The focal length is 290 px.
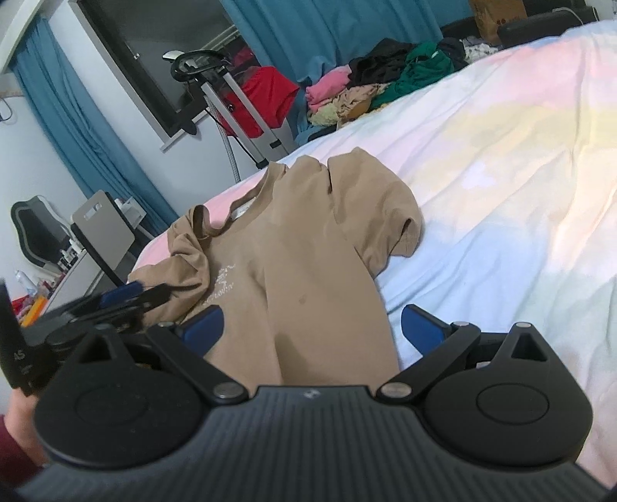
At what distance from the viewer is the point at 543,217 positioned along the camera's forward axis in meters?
0.177

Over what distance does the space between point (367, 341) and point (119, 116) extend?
216.3 centimetres

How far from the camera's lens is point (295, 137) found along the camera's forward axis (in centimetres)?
133.8

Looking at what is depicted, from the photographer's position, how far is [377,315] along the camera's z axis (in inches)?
7.57

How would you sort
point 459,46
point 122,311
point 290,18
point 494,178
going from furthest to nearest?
1. point 290,18
2. point 459,46
3. point 494,178
4. point 122,311

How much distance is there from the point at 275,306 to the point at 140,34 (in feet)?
6.971

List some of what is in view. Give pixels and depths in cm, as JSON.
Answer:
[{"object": "chair", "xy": [104, 232], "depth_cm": 120.4}, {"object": "exercise bike", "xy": [216, 97], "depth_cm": 93.4}]

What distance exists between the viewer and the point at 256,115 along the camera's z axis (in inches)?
45.77

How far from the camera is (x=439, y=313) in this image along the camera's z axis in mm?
181

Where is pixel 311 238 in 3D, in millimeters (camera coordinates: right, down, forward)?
(-2, -2, 283)

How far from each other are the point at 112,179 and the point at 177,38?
1.100 metres

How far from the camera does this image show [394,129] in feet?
1.344

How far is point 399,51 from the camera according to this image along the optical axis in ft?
3.398

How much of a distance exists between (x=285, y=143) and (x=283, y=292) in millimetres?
1202

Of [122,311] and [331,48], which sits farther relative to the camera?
[331,48]

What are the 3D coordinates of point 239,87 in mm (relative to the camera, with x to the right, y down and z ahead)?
(-315, -657, 1082)

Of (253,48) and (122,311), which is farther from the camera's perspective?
(253,48)

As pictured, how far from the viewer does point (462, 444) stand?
3.8cm
